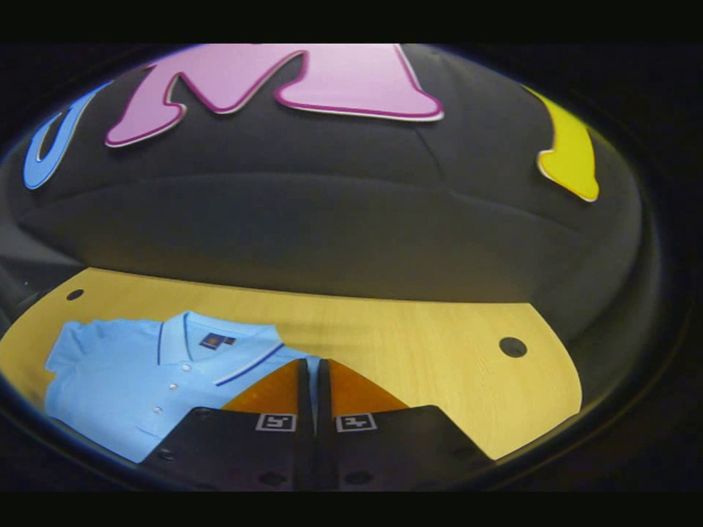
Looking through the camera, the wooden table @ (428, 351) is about 286 mm away.
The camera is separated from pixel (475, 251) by 303 mm.
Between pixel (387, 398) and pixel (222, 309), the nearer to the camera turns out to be pixel (387, 398).
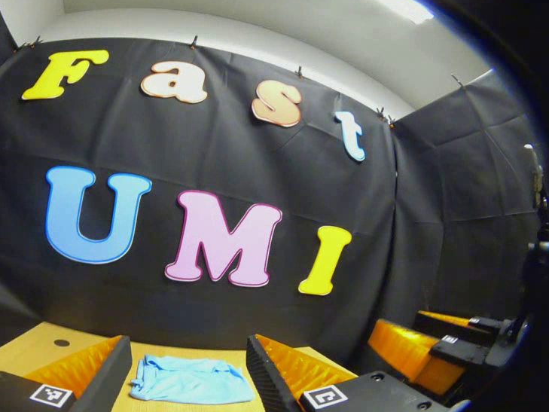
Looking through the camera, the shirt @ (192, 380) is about 444 mm away.
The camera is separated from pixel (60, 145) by 461 mm.
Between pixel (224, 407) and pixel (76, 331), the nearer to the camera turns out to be pixel (224, 407).
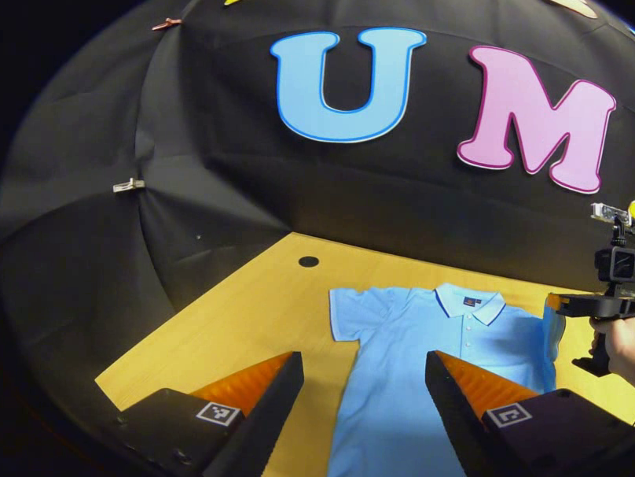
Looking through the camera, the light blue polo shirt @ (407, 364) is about 325 mm away.
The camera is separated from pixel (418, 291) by 485 mm.
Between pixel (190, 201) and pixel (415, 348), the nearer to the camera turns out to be pixel (415, 348).
